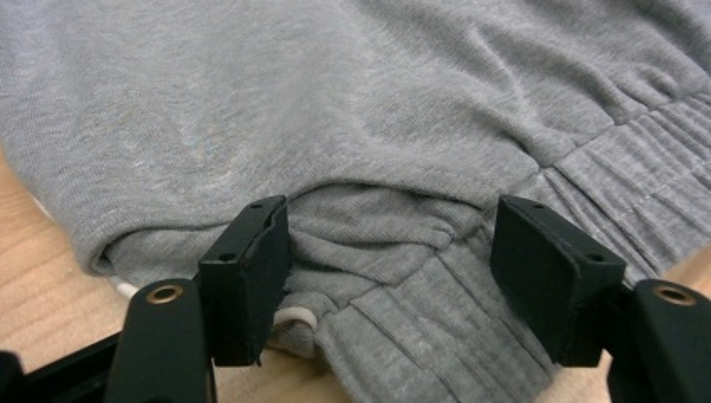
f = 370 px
### Not the pixel distance, the real one: how far is the spot at (368, 29) from the spot at (461, 282) in m?
around 0.131 m

### Not the pixel distance, the real one: how far is the spot at (673, 104) from the spot at (524, 27) in m?
around 0.069 m

### Not the pixel distance, the real one: how far is the spot at (502, 57) from the spot at (312, 54) in m?
around 0.083 m

### Is the spot at (368, 29) further back in the scene than the spot at (587, 130)?
yes

### distance camera the spot at (312, 54)
Answer in m.
around 0.154 m

### Tell me the distance from the viewpoint to the spot at (673, 104). Answer in m.
around 0.146 m

